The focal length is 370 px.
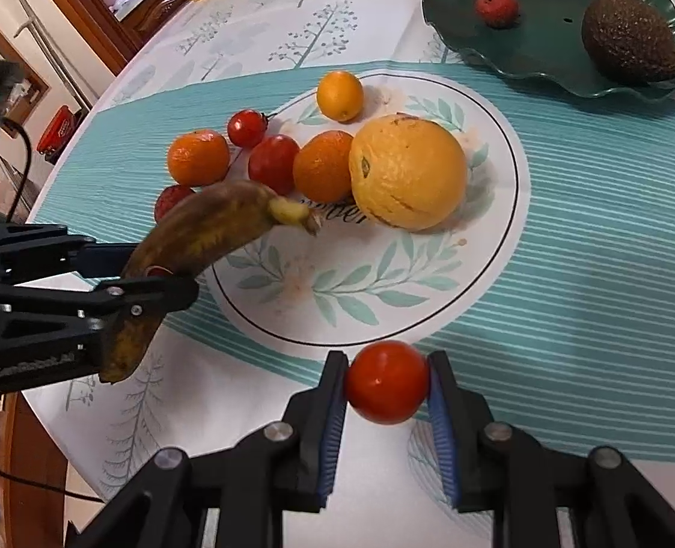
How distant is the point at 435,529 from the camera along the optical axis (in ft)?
0.404

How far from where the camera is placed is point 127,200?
29.4 centimetres

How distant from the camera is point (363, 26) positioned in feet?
0.917

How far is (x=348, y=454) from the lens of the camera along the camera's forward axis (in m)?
0.149

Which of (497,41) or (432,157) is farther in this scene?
(497,41)

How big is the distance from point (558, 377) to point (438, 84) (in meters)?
0.196

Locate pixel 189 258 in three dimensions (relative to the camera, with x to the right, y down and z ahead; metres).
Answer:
(-0.071, -0.007, 0.164)

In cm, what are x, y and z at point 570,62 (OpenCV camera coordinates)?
(15.3, -14.6, 18.2)

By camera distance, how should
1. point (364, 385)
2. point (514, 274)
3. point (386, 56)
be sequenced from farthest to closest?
point (386, 56) > point (514, 274) > point (364, 385)

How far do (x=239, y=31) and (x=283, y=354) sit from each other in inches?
15.67

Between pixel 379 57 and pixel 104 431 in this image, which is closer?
pixel 104 431

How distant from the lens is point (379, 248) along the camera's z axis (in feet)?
0.602

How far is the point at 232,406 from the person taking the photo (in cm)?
17.8

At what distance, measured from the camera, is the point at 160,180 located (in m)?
0.284

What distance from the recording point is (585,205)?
15.0cm

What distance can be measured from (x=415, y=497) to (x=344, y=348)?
75 millimetres

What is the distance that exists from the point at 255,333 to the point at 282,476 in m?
0.124

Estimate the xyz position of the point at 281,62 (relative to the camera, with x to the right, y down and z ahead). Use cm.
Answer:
(-5.7, -19.3, 29.5)

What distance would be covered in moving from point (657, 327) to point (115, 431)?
31.9 cm

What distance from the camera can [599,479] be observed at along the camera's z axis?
51 mm

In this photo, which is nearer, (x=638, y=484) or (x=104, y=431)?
(x=638, y=484)

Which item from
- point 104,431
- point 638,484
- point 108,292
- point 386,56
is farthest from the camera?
point 386,56

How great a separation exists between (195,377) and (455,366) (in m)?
0.140
